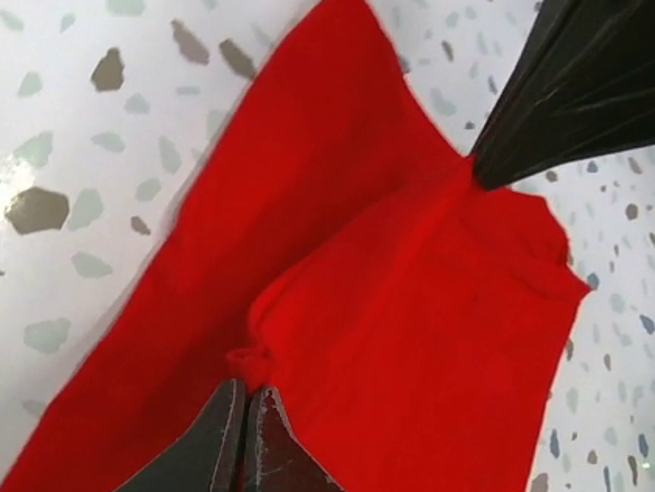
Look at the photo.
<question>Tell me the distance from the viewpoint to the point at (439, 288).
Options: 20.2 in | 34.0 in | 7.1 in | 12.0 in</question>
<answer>12.0 in</answer>
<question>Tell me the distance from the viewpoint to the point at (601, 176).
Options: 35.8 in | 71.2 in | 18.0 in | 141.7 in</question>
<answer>18.0 in</answer>
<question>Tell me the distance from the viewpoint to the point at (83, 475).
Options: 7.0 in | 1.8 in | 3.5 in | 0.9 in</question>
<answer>7.0 in</answer>
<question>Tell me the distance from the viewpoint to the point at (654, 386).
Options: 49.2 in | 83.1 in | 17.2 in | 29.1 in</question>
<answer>17.2 in</answer>
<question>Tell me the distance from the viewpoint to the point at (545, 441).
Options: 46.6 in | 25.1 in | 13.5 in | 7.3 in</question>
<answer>13.5 in</answer>
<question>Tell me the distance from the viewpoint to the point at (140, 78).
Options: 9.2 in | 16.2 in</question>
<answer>9.2 in</answer>
